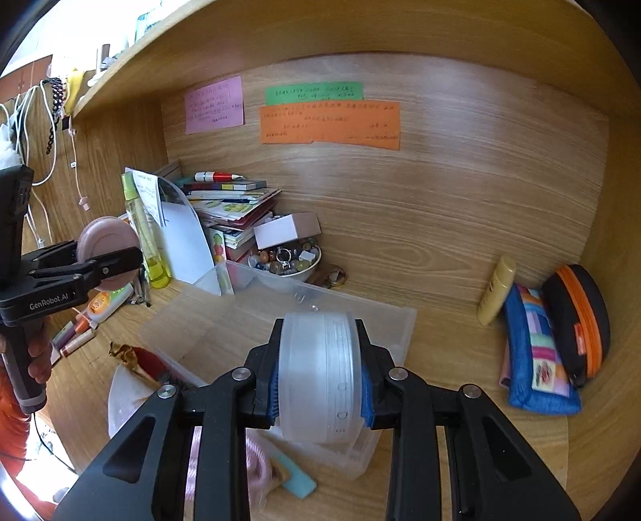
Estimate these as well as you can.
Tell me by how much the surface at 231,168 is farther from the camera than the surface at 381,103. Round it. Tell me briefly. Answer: The surface at 231,168 is farther by 6 inches.
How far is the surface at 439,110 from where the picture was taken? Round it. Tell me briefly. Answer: Its depth is about 9 inches.
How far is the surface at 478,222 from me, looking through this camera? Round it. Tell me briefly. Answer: Somewhere near 11 inches.
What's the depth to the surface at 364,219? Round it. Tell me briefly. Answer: That's 14 inches.
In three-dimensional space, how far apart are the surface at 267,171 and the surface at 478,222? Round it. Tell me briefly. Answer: Around 13 inches, point to point.
